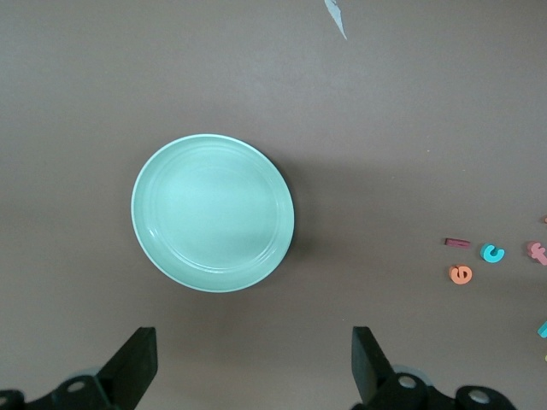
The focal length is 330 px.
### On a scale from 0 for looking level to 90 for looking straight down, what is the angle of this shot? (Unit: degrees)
76

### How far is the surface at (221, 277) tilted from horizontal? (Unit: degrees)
39

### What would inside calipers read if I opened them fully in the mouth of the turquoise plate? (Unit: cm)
19

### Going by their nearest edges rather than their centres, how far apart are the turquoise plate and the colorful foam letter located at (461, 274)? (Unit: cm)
20

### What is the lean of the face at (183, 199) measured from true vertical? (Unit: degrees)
88

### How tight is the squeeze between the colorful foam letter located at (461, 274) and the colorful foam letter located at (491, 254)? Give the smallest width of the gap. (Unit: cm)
2

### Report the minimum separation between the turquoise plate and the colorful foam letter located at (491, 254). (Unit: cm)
24

